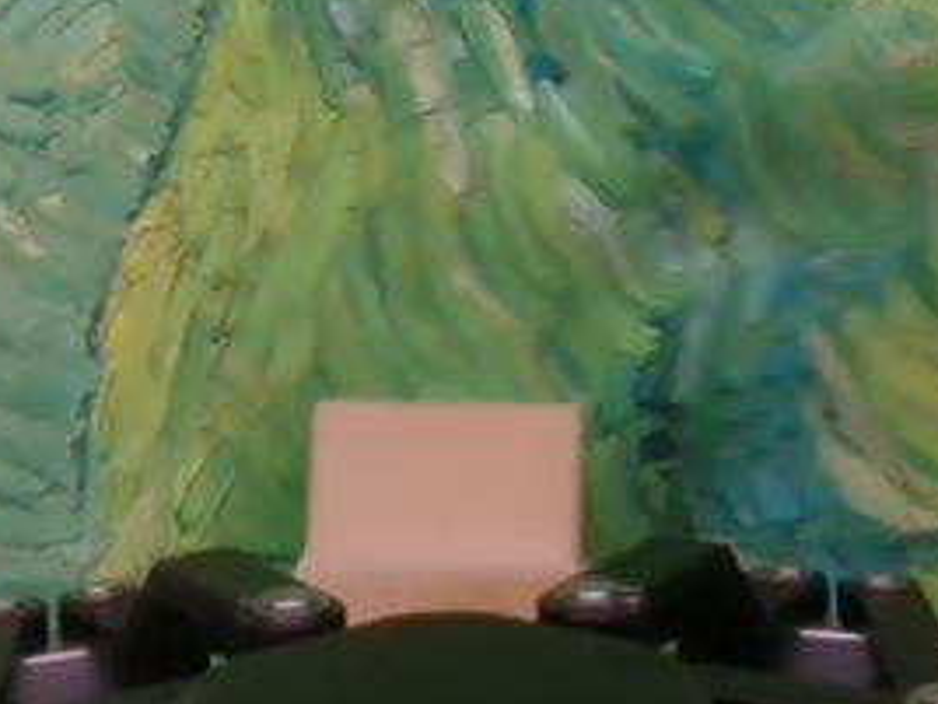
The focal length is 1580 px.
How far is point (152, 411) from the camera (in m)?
0.406
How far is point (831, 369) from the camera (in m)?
0.420
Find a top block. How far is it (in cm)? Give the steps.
Pixel: (442, 506)
Edges: (309, 509), (579, 509)
Apparent span = 579 - 309 = 270 px
Physical span ≈ 5.9 cm
Depth = focal length × physical span / apparent span = 1580 × 5.9 / 270 = 34.5 cm
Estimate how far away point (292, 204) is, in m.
0.418
